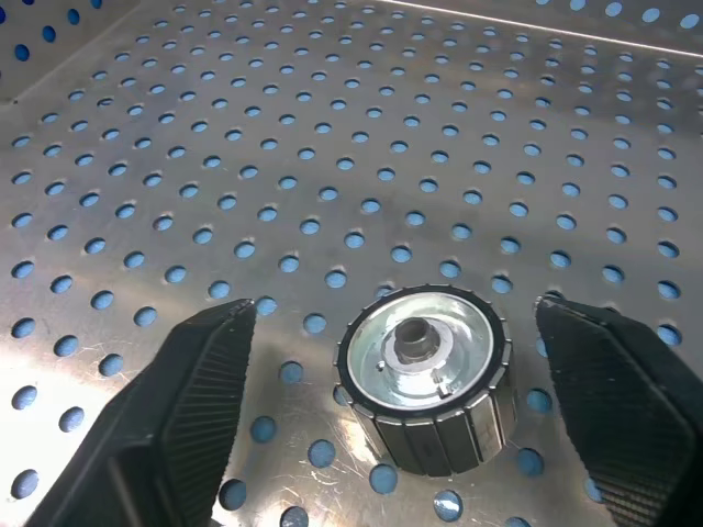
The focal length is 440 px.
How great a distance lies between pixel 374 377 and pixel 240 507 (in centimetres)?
4.4

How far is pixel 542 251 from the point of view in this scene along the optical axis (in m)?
0.135

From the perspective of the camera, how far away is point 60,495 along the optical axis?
5.4cm

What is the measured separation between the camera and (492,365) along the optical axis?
0.080 m

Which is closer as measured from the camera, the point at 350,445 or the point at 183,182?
the point at 350,445

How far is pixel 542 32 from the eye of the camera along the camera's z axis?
0.684 feet

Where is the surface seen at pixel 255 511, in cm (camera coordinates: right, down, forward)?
(-1.9, 5.5, 9.5)

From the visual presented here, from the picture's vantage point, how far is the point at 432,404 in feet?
0.259

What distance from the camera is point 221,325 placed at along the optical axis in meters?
0.088

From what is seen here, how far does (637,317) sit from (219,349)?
0.114 m

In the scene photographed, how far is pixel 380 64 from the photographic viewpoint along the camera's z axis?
19.6cm

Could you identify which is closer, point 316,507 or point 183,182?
point 316,507

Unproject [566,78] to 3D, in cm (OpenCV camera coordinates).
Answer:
(9.7, -8.0, 18.7)

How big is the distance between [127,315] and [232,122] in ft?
0.292

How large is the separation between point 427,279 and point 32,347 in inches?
4.46

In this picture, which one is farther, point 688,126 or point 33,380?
point 688,126

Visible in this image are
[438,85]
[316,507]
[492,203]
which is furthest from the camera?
[438,85]

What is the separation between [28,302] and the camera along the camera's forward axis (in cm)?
12.7

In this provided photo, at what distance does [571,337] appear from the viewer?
0.087 m

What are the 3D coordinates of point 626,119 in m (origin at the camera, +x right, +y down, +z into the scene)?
(0.113, -0.057, 0.172)

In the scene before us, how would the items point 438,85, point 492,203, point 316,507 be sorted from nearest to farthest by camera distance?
point 316,507 < point 492,203 < point 438,85

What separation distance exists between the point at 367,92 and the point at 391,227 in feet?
0.244
